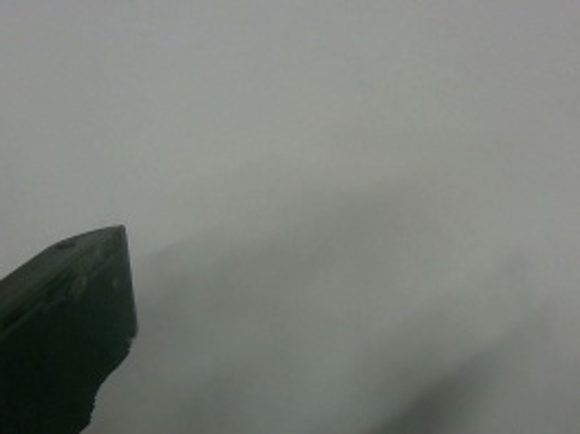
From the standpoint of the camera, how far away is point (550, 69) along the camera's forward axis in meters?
0.19

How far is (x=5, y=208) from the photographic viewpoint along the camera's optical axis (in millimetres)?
145

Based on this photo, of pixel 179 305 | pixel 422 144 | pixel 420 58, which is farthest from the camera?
pixel 420 58

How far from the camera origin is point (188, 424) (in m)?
0.12

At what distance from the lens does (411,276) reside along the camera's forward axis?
139mm

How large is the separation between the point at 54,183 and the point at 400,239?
106mm

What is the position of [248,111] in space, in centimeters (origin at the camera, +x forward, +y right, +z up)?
(16.8, -1.4, 3.6)

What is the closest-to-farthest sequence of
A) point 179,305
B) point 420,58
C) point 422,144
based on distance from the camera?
point 179,305 < point 422,144 < point 420,58

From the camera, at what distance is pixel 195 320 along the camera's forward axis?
13.0 cm

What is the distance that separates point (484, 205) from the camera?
0.15 metres

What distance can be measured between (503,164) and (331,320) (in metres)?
0.08

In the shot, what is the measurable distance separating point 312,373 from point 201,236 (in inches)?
2.00

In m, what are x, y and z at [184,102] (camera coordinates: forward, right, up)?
(0.168, -0.036, 0.039)

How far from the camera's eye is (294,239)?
14.4 centimetres

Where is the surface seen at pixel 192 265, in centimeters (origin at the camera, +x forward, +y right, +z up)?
(13.8, -2.7, -1.4)

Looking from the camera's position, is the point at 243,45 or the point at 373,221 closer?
the point at 373,221

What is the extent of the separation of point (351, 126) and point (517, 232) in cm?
6.5

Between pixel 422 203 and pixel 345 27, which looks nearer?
pixel 422 203

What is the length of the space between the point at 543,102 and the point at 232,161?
0.395 ft

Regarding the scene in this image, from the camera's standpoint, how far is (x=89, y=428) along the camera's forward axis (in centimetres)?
11.7

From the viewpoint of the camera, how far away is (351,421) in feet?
0.39

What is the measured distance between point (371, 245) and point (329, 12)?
10.7 centimetres
